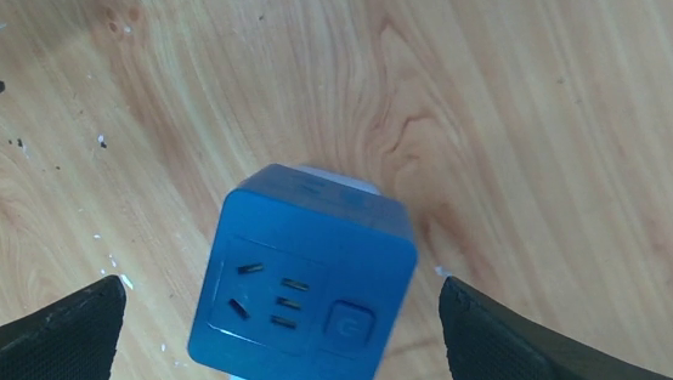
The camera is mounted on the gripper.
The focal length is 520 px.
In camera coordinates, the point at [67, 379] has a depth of 11 cm.
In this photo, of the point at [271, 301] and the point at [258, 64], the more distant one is the point at [258, 64].
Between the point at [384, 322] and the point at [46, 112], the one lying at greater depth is the point at [46, 112].
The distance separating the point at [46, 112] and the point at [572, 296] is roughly 26 cm.
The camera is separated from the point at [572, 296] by 24 cm.
